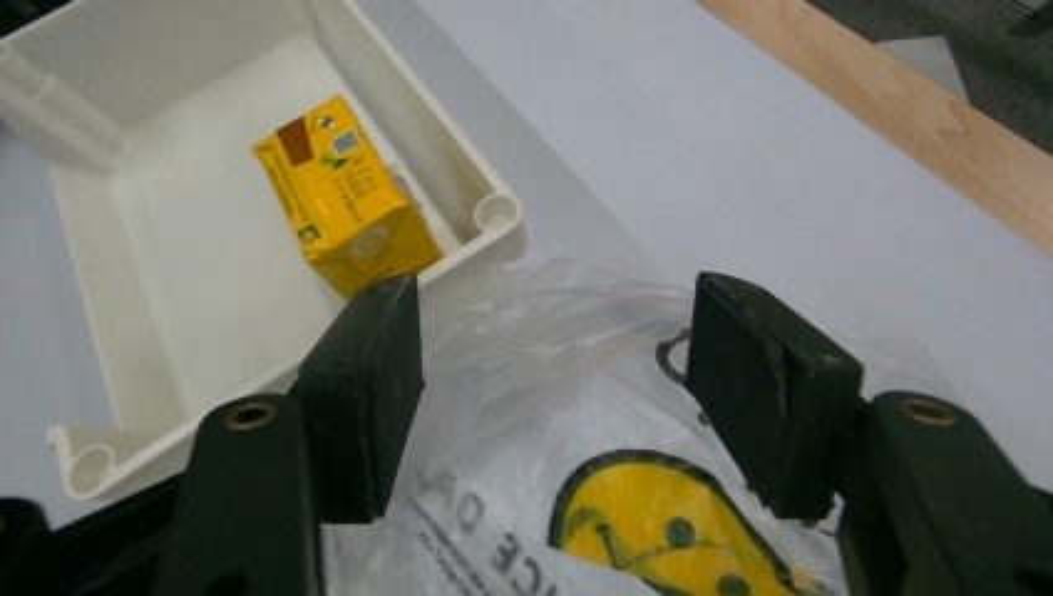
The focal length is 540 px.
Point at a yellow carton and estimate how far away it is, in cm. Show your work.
Position in the image: (366, 242)
Edge pixels: (297, 231), (391, 175)
Apparent size = sqrt((391 - 297)^2 + (231 - 175)^2) = 109 px
Physical size ≈ 3.7 cm
Depth = focal length * physical size / apparent size = 540 * 3.7 / 109 = 18.3 cm
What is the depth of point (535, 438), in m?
0.25
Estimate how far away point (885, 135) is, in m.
0.31
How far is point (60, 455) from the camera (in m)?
0.19
